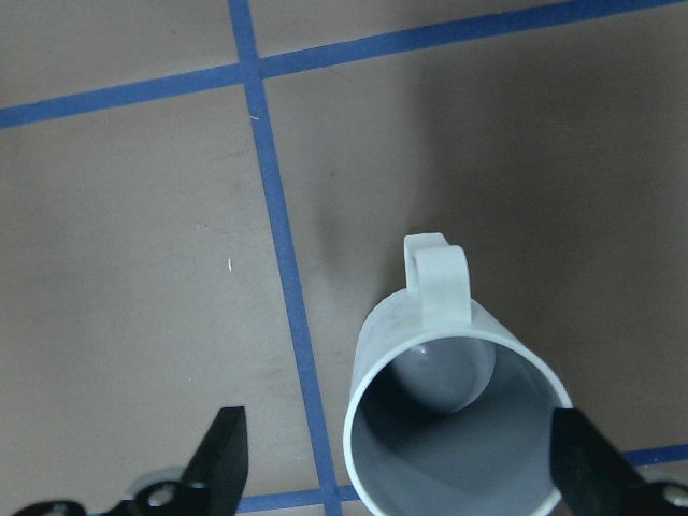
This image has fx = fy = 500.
Camera distance of point (132, 41), in inches? Answer in a sentence. Point (132, 41) appears at a camera distance of 9.8 in.
Depth estimate for point (673, 241), please. Give it in inches. Answer in a sentence. From the look of it, point (673, 241) is 10.1 in from the camera.
Depth to point (472, 428), please. Give it in inches. Answer in a sentence. Point (472, 428) sits 9.9 in from the camera.
What depth would a depth sensor at the camera report for point (421, 186), in inches? Answer in a sentence. The camera sees point (421, 186) at a depth of 10.1 in.
Distance of point (96, 74) from the lens, in inches? Answer in a sentence. The depth of point (96, 74) is 9.9 in.
Please tell me the depth of point (337, 475) as seen from the camera. Give it in inches. Answer in a sentence. The distance from the camera to point (337, 475) is 11.5 in.
Where along the depth axis is point (364, 72), counting from the camera, in inches? Answer in a sentence. Point (364, 72) sits 9.7 in from the camera.
